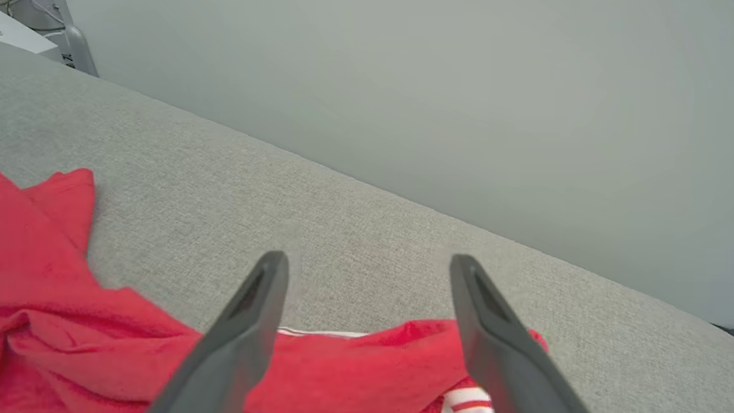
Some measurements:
Out of pixel [164, 138] and pixel [36, 406], which is closer in? Pixel [36, 406].
Estimate depth: the garment at [29, 287]. Report lengths in cm. 21.4 cm.
What distance separates pixel [702, 151] from the camera in cm? 42.7 cm.
Is pixel [147, 311] nearer the camera than pixel [418, 297], or is it the reverse? Pixel [147, 311].
Range to pixel [567, 250] in cm? 56.9 cm.
distance pixel [375, 74] and pixel [418, 297]
Report lengths in cm. 32.3 cm.
